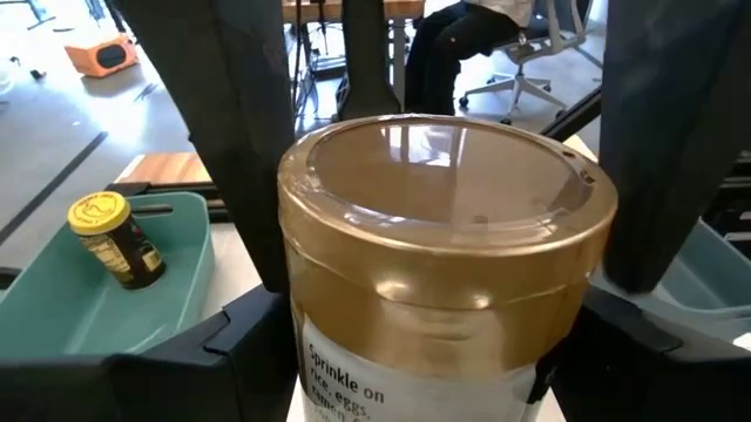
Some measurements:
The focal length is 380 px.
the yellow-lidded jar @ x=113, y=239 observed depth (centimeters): 36.9
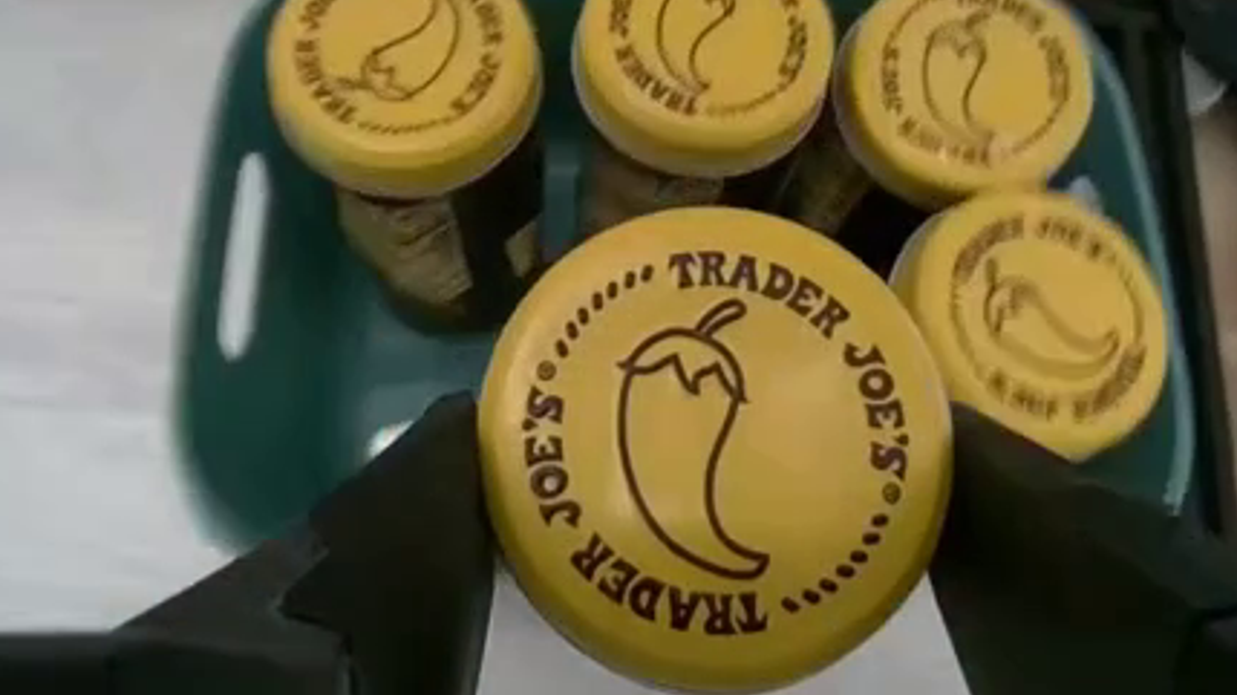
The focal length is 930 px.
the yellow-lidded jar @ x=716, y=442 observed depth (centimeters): 8.7
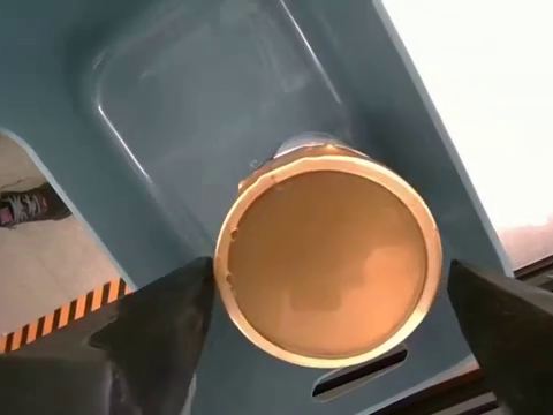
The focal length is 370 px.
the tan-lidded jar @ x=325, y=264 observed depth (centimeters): 10.1
